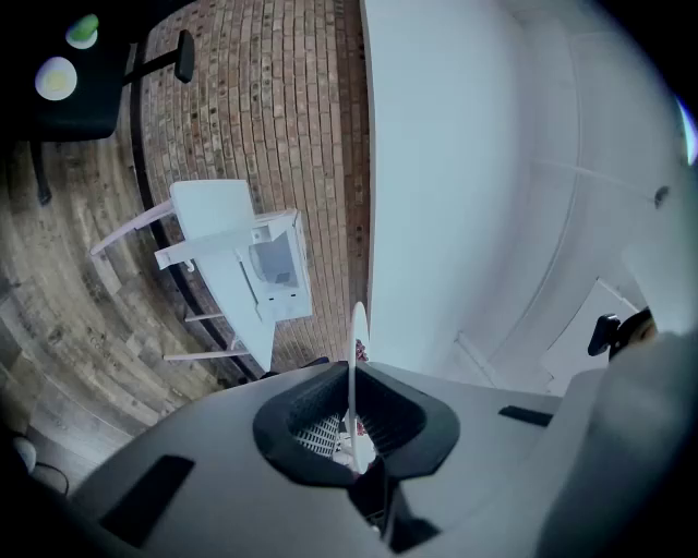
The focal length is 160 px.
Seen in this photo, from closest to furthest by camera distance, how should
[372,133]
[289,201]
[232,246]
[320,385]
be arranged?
[320,385] < [232,246] < [372,133] < [289,201]

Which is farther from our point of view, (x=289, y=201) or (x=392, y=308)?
(x=392, y=308)

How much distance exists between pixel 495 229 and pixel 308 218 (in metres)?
1.36

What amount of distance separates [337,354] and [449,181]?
184.1 cm

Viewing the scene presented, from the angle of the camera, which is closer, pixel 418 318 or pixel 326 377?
pixel 326 377

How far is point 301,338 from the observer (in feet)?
4.90

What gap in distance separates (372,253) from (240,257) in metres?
0.74

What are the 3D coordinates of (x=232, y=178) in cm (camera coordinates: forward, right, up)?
(73.9, -64.6, 57.2)

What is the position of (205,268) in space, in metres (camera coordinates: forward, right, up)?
(0.381, -0.398, 0.029)

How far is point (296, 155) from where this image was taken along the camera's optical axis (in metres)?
0.75

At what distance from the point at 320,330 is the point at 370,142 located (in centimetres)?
147.8

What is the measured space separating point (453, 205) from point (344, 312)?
1139 millimetres

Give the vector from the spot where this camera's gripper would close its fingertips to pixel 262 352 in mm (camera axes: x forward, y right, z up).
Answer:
(513, -367, -261)

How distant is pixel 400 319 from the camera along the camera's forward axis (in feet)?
4.48

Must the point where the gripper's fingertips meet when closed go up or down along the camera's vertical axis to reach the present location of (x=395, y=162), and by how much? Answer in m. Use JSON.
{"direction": "up", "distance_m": 0.650}

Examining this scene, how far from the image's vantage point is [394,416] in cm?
6.4

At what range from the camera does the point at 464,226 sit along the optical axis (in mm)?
942

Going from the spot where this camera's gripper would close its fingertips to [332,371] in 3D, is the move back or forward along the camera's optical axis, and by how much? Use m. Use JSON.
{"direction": "back", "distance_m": 0.023}

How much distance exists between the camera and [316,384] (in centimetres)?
7.2

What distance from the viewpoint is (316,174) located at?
0.83 m

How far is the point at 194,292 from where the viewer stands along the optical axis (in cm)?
91.2

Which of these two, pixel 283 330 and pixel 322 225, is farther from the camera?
pixel 283 330

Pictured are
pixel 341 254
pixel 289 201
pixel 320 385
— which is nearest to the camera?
pixel 320 385

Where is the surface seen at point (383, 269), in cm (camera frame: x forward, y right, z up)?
(106.6, 23.9, 6.0)

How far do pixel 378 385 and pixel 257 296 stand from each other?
0.73 meters

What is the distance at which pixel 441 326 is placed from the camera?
1533 mm

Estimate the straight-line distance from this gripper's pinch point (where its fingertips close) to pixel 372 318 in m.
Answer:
1.25
